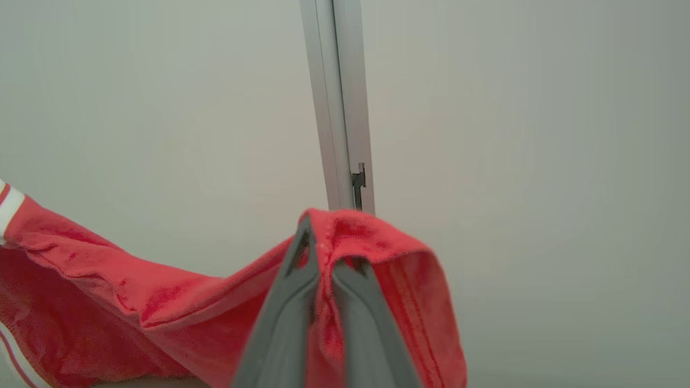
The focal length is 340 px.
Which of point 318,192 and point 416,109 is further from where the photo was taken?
point 318,192

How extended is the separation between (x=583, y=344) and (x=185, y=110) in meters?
0.65

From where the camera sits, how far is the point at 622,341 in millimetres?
453

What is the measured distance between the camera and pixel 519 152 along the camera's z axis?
397mm

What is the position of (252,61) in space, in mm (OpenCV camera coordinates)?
(-116, -167, 424)

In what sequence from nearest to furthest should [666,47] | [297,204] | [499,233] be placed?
[666,47] < [499,233] < [297,204]

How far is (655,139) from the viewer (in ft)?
1.19

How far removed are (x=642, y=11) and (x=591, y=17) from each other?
0.05m

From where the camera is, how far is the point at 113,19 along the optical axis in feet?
1.44

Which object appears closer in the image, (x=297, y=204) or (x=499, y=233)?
(x=499, y=233)

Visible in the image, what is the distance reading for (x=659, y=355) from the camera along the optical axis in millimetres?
447

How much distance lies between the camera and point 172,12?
421 millimetres

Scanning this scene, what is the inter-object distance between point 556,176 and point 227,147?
42.1 cm

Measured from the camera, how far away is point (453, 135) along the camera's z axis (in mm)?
407

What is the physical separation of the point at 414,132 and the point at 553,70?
156mm

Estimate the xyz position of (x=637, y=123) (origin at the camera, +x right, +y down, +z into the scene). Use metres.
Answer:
(0.309, -0.074, 0.361)

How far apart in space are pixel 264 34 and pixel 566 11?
1.064ft

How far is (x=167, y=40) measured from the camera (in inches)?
17.15

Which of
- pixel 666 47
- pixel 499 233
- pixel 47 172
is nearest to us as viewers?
pixel 666 47

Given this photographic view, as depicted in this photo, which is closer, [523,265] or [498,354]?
[523,265]

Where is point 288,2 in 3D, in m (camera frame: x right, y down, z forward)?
(-0.065, -0.222, 0.394)

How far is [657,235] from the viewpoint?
1.296ft

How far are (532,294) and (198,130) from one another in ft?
1.69
